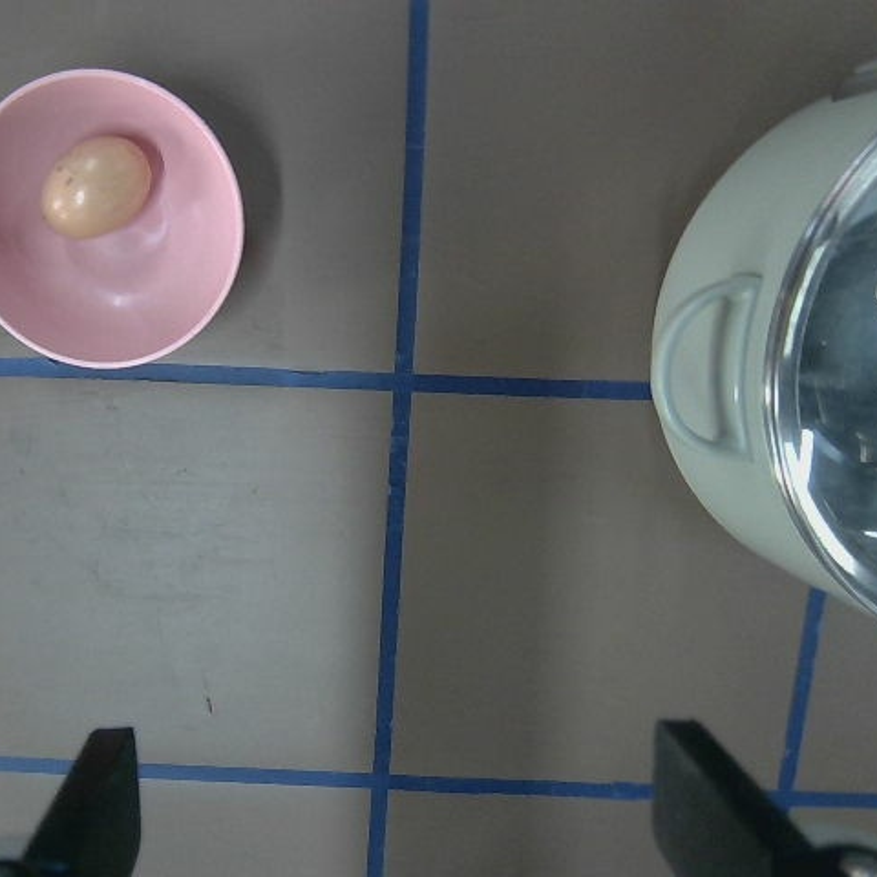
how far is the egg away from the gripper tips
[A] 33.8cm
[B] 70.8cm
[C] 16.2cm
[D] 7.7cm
A

